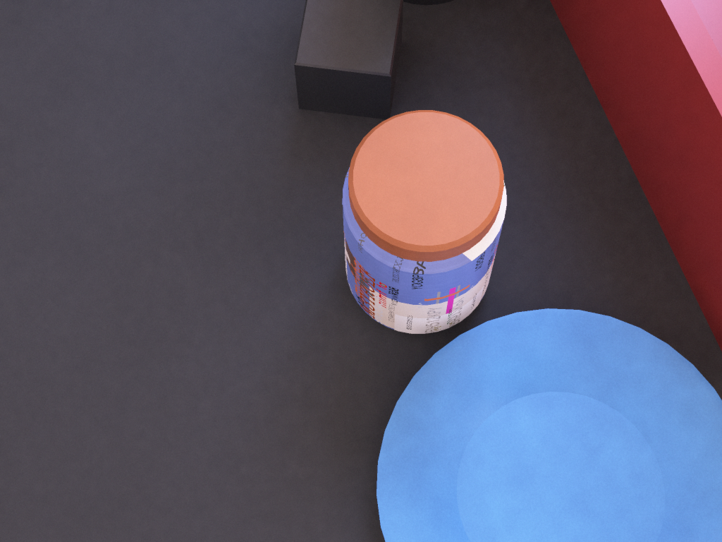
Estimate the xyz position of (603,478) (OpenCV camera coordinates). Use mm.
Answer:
(111, 95, 608)

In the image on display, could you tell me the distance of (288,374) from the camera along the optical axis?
63.0 cm

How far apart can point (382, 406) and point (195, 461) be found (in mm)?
91

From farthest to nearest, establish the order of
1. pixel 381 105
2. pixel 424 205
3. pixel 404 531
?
pixel 381 105, pixel 404 531, pixel 424 205

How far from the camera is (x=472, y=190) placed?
0.546m

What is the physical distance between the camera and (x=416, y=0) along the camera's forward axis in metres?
0.698

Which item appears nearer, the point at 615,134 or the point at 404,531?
the point at 404,531

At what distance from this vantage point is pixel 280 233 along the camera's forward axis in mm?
656

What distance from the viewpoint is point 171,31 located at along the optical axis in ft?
2.287

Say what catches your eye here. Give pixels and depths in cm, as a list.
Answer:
- jar (422, 220): 54.2 cm

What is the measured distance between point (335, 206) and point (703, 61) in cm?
19.8

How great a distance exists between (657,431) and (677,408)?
14 mm

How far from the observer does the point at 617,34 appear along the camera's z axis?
0.625m

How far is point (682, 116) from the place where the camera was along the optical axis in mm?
582

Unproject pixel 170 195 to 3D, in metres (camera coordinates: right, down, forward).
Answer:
(-0.096, -0.038, 0.664)

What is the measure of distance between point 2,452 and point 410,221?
22.8 centimetres

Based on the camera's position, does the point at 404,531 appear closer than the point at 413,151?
No

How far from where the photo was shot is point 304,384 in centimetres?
62.8
